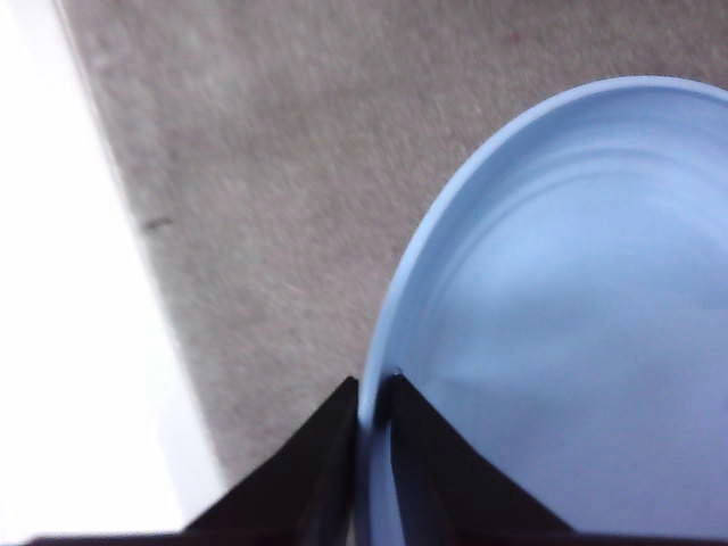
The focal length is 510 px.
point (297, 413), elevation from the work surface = 0.0 inches.
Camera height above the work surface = 6.8 inches.
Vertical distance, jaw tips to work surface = 1.8 inches.
